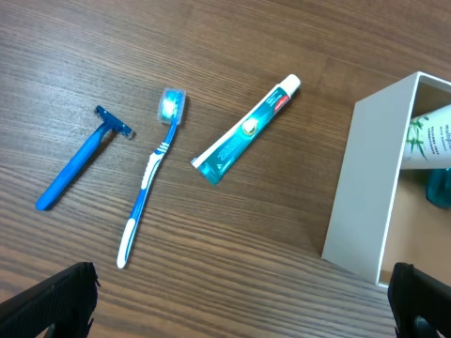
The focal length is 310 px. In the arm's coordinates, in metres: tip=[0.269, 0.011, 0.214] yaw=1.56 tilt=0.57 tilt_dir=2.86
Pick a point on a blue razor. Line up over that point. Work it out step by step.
Blue razor: at (111, 122)
Going straight down, the gripper lands at: (206, 220)
Gap right in the image ~ -0.095 m
Gap up in the image ~ 0.095 m
Image right, in the arm's axes = (cos(yaw), sin(yaw)) = (cos(1.56), sin(1.56)) = (0.011, 1.000)
Image up, in the arm's axes = (-sin(yaw), cos(yaw)) = (-1.000, 0.011)
Move = gap right * image right + gap up * image up = -0.095 * (0.011, 1.000) + 0.095 * (-1.000, 0.011) = (-0.096, -0.094) m
New position = tip + move = (0.269, 0.011) + (-0.096, -0.094) = (0.173, -0.083) m
Length of the move = sqrt((-0.096)**2 + (-0.094)**2) = 0.134 m
Lined up before the move (within 0.02 m)? 0.134 >= 0.02, so no
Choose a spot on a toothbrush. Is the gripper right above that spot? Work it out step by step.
Toothbrush: at (170, 113)
Going straight down, the gripper lands at: (206, 220)
Gap right in the image ~ -0.039 m
Gap up in the image ~ 0.108 m
Image right, in the arm's axes = (cos(yaw), sin(yaw)) = (cos(1.56), sin(1.56)) = (0.011, 1.000)
Image up, in the arm's axes = (-sin(yaw), cos(yaw)) = (-1.000, 0.011)
Move = gap right * image right + gap up * image up = -0.039 * (0.011, 1.000) + 0.108 * (-1.000, 0.011) = (-0.108, -0.038) m
New position = tip + move = (0.269, 0.011) + (-0.108, -0.038) = (0.161, -0.027) m
Length of the move = sqrt((-0.108)**2 + (-0.038)**2) = 0.114 m
Lined up (within 0.02 m)? 0.114 >= 0.02, so no
